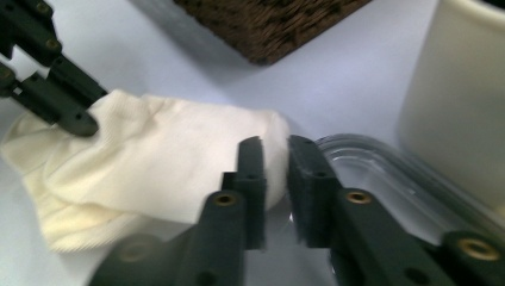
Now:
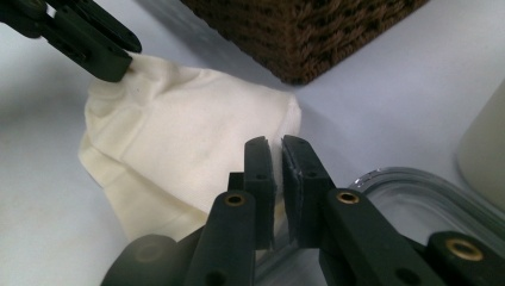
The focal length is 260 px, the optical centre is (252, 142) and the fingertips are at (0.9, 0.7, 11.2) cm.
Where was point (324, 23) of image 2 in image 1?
[283, 4]
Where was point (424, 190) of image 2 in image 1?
[368, 153]
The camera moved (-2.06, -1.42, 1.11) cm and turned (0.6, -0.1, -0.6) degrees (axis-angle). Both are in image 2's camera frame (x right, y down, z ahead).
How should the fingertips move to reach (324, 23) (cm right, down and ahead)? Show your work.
Match in image 1: (283, 4)
Lens distortion: small
Corrected for the turn = (283, 4) rotated by (-0.6, 0.1, 0.6) degrees = (285, 8)
Shift in x = 285 − 324 = -39 px
Pixels from centre = 285 − 252 = 33 px
Depth = (focal length × move right − pixels from centre × move ahead) ÷ shift = (260 × (-2.06) − 33 × 1.11) ÷ (-39) = (-535.6 − 36.63) ÷ (-39) = -572.23 ÷ (-39) = 14.7 cm
Right of the camera = (x − centre x) × depth ÷ focal length = (324 − 252) × 14.7 ÷ 260 = 4.1 cm
Down from the camera = (y − centre y) × depth ÷ focal length = (23 − 142) × 14.7 ÷ 260 = -6.7 cm
From the fingertips = (right, down, depth) − fingertips = (4.1, -6.7, 14.7) − (0.9, 0.7, 11.2) = (3.2, -7.4, 3.5) cm
Is that point where the fingertips would close? no
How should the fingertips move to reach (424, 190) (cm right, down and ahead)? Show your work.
Match in image 1: (368, 153)
Lens distortion: small
Corrected for the turn = (368, 153) rotated by (-0.6, 0.1, 0.6) degrees = (368, 157)
Shift in x = 368 − 424 = -56 px
Pixels from centre = 368 − 252 = 116 px
Depth = (focal length × move right − pixels from centre × move ahead) ÷ shift = (260 × (-2.06) − 116 × 1.11) ÷ (-56) = (-535.6 − 128.76) ÷ (-56) = -664.36 ÷ (-56) = 11.9 cm
Right of the camera = (x − centre x) × depth ÷ focal length = (424 − 252) × 11.9 ÷ 260 = 7.9 cm
Down from the camera = (y − centre y) × depth ÷ focal length = (190 − 142) × 11.9 ÷ 260 = 2.2 cm
From the fingertips = (right, down, depth) − fingertips = (7.9, 2.2, 11.9) − (0.9, 0.7, 11.2) = (7.0, 1.5, 0.7) cm
Is that point where the fingertips would close? no
